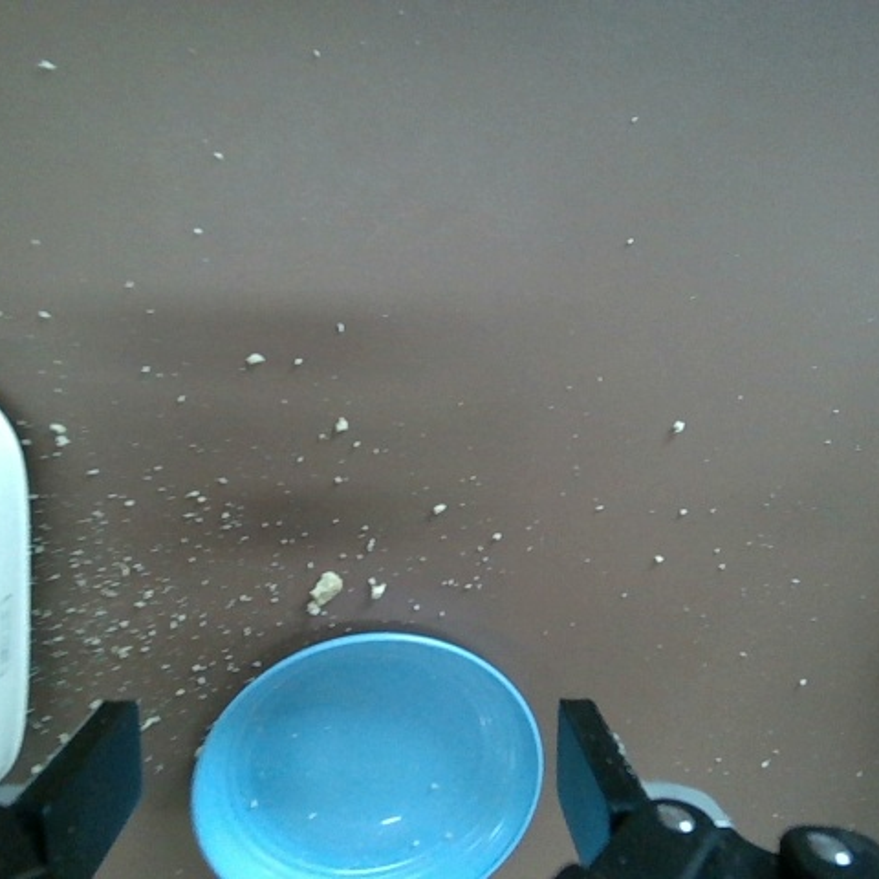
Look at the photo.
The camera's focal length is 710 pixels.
the blue plate at column 379, row 755 less than 400mm from the end effector fingertips
Answer:
yes
